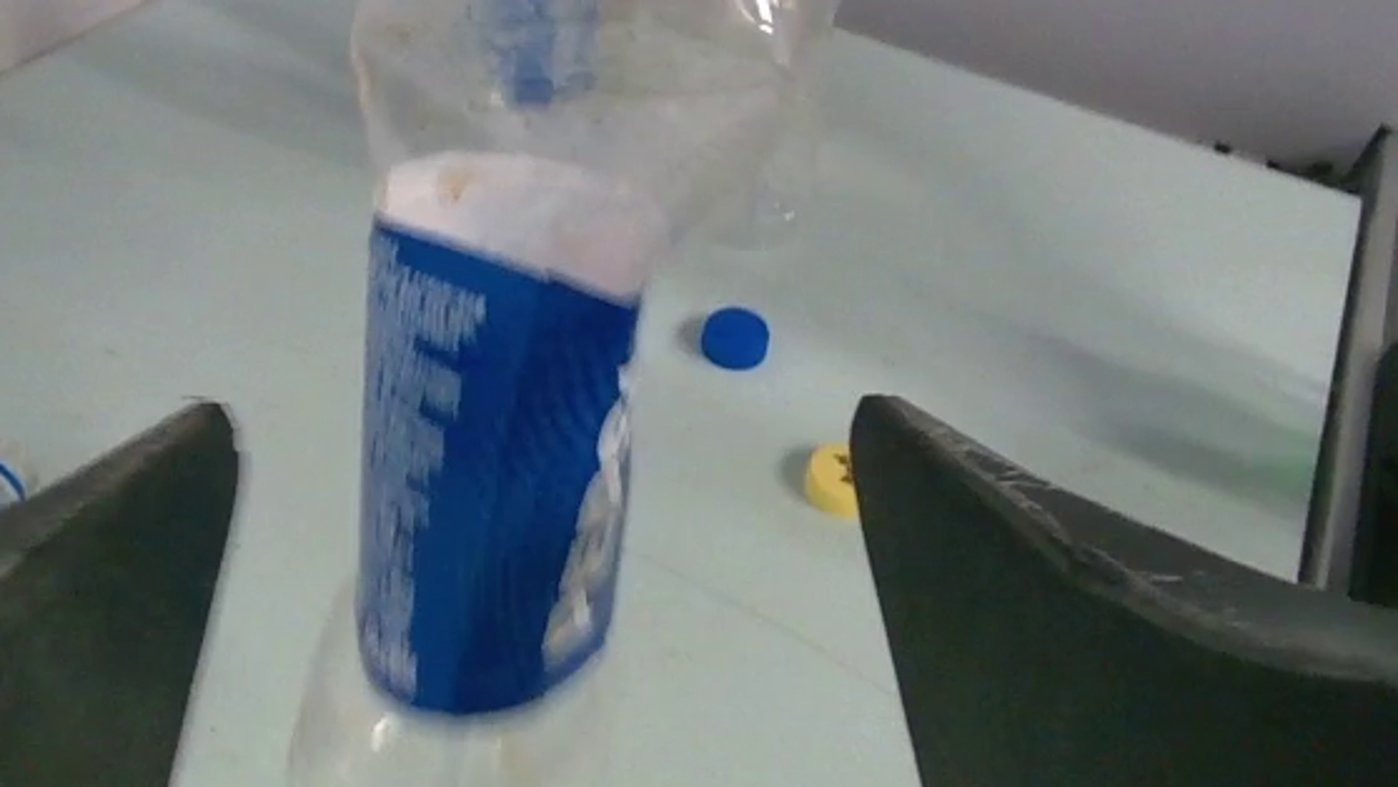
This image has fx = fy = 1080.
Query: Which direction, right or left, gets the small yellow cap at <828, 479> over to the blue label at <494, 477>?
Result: Left
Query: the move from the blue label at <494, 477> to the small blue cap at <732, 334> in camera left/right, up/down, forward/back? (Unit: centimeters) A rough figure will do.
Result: 9 centimeters to the right; 1 centimeter up; 34 centimeters forward
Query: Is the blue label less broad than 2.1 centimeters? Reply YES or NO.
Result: NO
